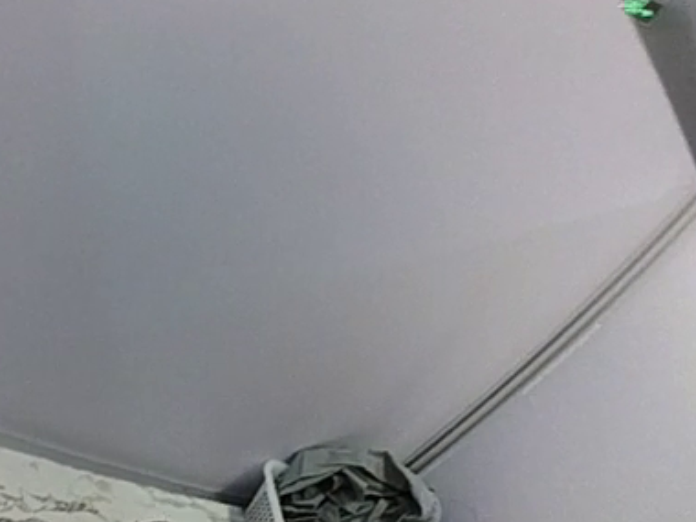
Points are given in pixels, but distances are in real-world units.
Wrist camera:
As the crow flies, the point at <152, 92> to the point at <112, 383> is 391 mm.
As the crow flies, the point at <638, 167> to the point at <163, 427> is 803 mm.
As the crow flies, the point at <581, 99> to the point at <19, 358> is 774 mm.
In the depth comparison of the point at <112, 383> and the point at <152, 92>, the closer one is the point at <152, 92>.
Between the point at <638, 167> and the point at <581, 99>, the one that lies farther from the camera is the point at <638, 167>.
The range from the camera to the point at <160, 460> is 867 mm.
